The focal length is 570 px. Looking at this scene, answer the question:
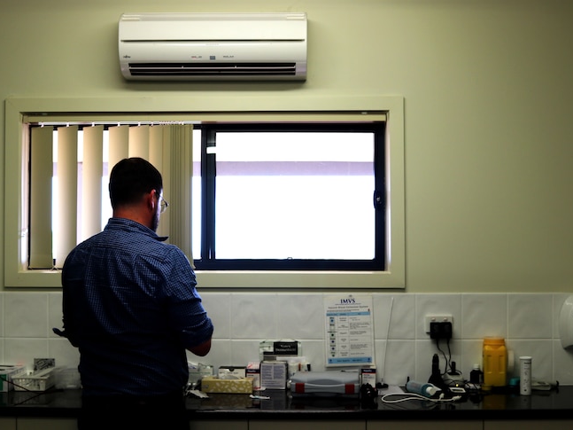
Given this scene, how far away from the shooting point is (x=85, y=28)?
2900 mm

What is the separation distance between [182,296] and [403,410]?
1.05 metres

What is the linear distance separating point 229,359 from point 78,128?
1.43 meters

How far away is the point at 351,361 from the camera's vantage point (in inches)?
111

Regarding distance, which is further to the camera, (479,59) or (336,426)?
(479,59)

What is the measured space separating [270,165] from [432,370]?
1.31 metres

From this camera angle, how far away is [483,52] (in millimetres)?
2923

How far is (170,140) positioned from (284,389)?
136 cm

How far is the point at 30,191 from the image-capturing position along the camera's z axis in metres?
2.94

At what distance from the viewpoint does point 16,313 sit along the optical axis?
2.84 meters

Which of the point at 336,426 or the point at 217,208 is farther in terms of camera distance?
the point at 217,208

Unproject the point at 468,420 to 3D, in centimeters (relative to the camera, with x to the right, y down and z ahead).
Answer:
(75, 84, 237)

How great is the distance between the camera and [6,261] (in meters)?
2.84

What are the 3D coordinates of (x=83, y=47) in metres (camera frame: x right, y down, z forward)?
(-1.04, -0.86, 2.90)

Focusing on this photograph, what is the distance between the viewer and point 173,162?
2.92 metres

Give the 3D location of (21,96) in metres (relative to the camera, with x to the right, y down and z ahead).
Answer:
(-1.36, -0.61, 2.89)

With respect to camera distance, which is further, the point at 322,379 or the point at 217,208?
the point at 217,208

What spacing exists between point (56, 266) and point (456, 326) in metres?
2.05

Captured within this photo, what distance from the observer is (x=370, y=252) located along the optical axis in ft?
9.98

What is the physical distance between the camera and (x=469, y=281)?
113 inches

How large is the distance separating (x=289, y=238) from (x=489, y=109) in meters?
1.20
